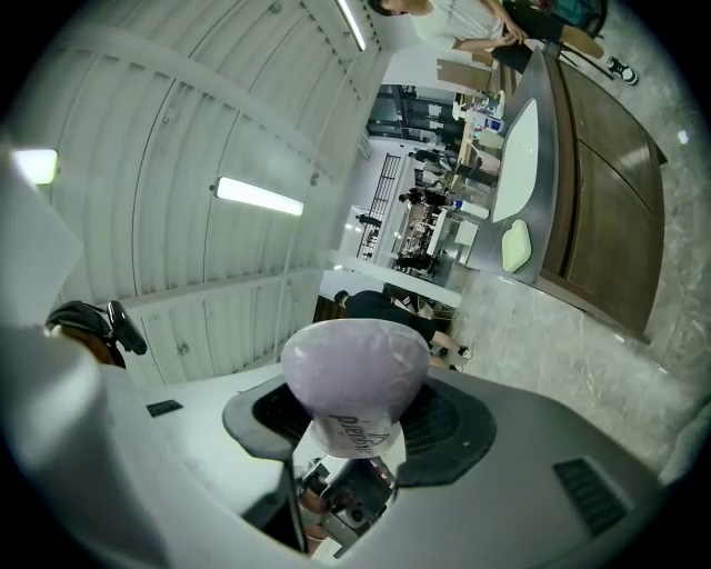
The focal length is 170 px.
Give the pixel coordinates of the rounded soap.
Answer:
[353,372]

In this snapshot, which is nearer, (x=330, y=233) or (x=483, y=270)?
(x=483, y=270)

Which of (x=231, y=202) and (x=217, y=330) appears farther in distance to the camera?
(x=217, y=330)

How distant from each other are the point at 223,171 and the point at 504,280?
119.49 inches

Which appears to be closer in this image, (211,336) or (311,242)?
(211,336)

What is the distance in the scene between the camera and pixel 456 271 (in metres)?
2.60

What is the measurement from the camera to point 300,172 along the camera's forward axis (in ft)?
7.14

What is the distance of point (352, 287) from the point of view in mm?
3791

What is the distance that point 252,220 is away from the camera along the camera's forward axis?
1.81 m

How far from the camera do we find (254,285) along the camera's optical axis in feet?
6.53

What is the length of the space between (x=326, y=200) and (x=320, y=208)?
0.22 metres

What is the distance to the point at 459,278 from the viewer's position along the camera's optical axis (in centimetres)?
259.0

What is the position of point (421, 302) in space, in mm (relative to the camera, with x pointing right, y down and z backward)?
(940, 345, -2364)

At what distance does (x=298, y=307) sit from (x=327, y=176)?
8.875 feet

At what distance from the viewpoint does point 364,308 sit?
68.54 inches

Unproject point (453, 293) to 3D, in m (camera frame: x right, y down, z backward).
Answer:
(1.584, 0.240, -2.542)

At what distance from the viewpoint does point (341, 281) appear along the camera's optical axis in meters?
3.91

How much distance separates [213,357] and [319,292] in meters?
2.33
